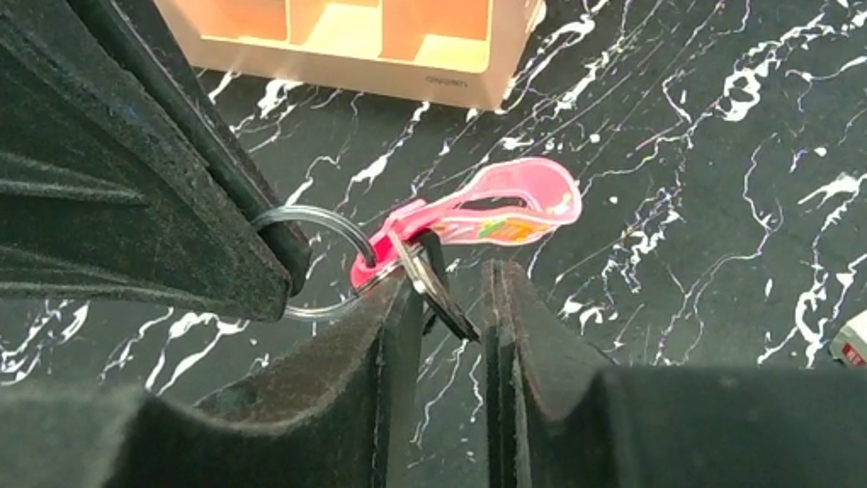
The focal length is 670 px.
How far is the pink tag located at (408, 220) beyond where the jaws currently end, along the gripper axis (m)?

0.011 m

What's the camera's distance to the small key located at (424, 262)?
[a] 0.141 m
[b] 0.075 m

[a] 0.141 m

How far do the fingertips need to slide left or right to match up with the pink tag located at (408, 220) (m)?

left: 0.010 m

